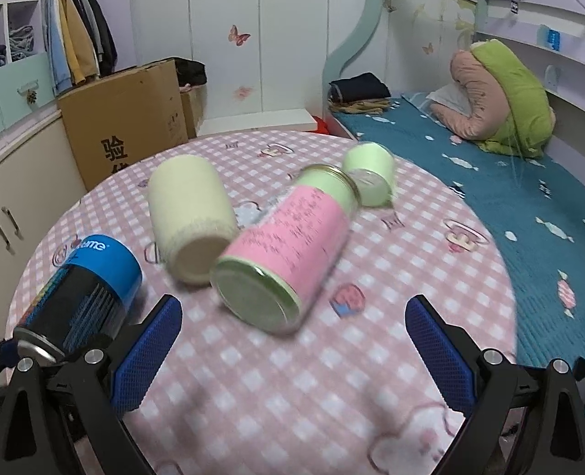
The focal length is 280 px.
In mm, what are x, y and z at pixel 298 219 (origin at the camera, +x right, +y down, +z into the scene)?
(4, -12, 190)

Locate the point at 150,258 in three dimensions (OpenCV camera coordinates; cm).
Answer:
(-14.3, 2.3, 25.9)

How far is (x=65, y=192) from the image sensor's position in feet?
2.805

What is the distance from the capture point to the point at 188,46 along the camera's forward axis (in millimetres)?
1265

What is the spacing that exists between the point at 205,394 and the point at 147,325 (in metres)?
0.104

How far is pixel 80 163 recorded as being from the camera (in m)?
0.916

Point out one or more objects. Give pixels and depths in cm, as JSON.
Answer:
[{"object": "cardboard box", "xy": [127, 124], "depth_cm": 85.9}, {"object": "cream cup", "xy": [190, 216], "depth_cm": 19.9}, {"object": "blue cover", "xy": [523, 197], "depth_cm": 79.7}]

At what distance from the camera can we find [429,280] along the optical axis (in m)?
0.225

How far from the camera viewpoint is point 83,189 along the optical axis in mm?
986

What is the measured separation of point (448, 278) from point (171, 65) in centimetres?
125.5

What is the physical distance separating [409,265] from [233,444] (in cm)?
20.3

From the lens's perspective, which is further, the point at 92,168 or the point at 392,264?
the point at 92,168

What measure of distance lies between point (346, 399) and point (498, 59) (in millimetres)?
1636

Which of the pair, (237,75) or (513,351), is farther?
(237,75)

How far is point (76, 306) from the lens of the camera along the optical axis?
13.4 centimetres

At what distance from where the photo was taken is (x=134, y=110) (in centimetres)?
83.0

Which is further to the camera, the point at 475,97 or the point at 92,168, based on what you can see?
the point at 475,97

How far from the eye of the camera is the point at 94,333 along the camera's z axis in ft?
0.451
